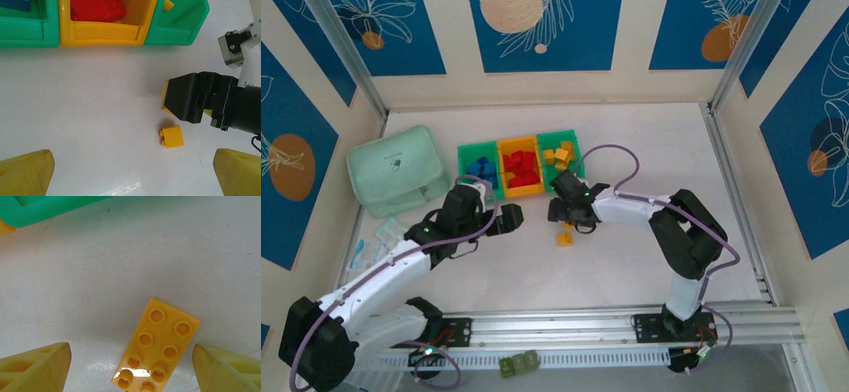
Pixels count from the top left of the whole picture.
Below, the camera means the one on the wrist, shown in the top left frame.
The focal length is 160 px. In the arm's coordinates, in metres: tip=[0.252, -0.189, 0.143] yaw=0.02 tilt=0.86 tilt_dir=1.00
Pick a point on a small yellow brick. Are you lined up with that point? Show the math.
Small yellow brick: at (172, 136)
Spot straight below the gripper: (77, 146)
Offset right in the image ≈ 0.143 m
Offset up in the image ≈ 0.010 m
Image right, in the arm's axes = (cos(yaw), sin(yaw)) = (cos(0.02), sin(0.02)) = (1.000, 0.020)
Image up, in the arm's axes = (-sin(yaw), cos(yaw)) = (-0.020, 1.000)
Move = offset right × image right + offset up × image up = 0.143 × (1.000, 0.020) + 0.010 × (-0.020, 1.000) = (0.143, 0.013) m
New position = tip + move = (0.252, -0.189) + (0.143, 0.013) = (0.395, -0.176) m
Length of the move = √(0.143² + 0.013²) = 0.144 m
Lined up (within 0.02 m)? 0.144 ≥ 0.02, so no
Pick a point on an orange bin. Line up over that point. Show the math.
Orange bin: at (102, 34)
Spot straight below the gripper: (77, 146)
Offset right in the image ≈ 0.011 m
Offset up in the image ≈ 0.134 m
Image right, in the arm's axes = (cos(yaw), sin(yaw)) = (cos(0.02), sin(0.02)) = (1.000, 0.020)
Image up, in the arm's axes = (-sin(yaw), cos(yaw)) = (-0.020, 1.000)
Move = offset right × image right + offset up × image up = 0.011 × (1.000, 0.020) + 0.134 × (-0.020, 1.000) = (0.008, 0.134) m
New position = tip + move = (0.252, -0.189) + (0.008, 0.134) = (0.260, -0.055) m
Length of the move = √(0.008² + 0.134²) = 0.134 m
Already lined up (within 0.02 m)? 0.134 ≥ 0.02, so no
